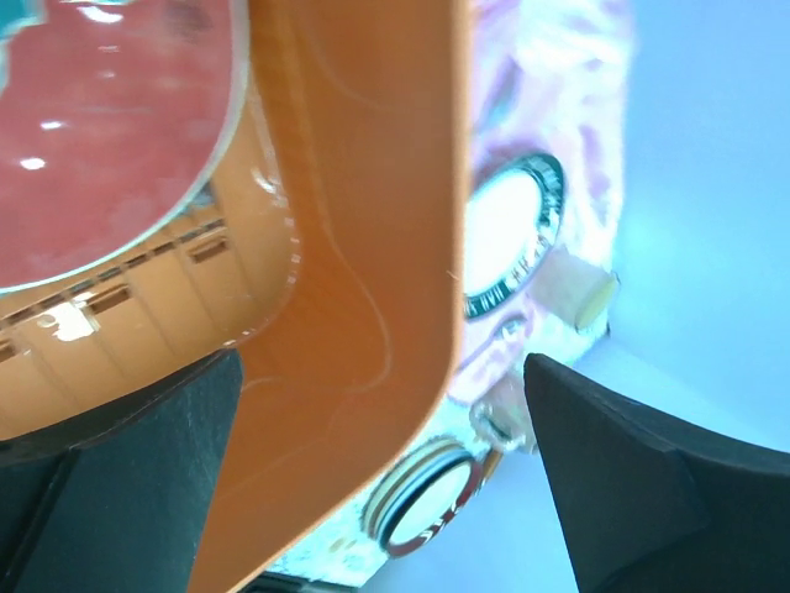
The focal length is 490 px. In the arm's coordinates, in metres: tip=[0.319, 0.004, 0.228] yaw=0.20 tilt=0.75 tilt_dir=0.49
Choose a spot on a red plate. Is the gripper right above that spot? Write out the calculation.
Red plate: at (116, 110)
Spot straight below the gripper: (173, 187)
Error right in the image: about -0.012 m
Error up in the image: about 0.037 m
Image right, in the arm's axes = (cos(yaw), sin(yaw)) = (cos(0.20), sin(0.20)) = (0.980, 0.199)
Image up, in the arm's axes = (-sin(yaw), cos(yaw)) = (-0.199, 0.980)
Move = error right * image right + error up * image up = -0.012 * (0.980, 0.199) + 0.037 * (-0.199, 0.980) = (-0.019, 0.034) m
New position = tip + move = (0.319, 0.004) + (-0.019, 0.034) = (0.300, 0.038) m
Length of the move = sqrt((-0.019)^2 + 0.034^2) = 0.039 m
Lined up (within 0.02 m)? 0.039 >= 0.02, so no
